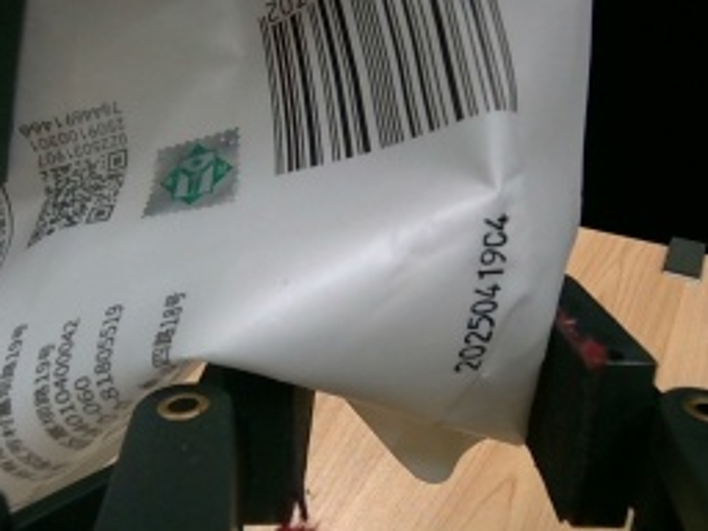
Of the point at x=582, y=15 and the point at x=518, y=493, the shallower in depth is the point at x=582, y=15.
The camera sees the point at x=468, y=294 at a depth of 7 cm.
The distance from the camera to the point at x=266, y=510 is 8 cm.
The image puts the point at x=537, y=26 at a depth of 7 cm.
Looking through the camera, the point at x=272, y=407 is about 8 cm away.
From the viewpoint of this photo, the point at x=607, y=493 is 8 cm away.
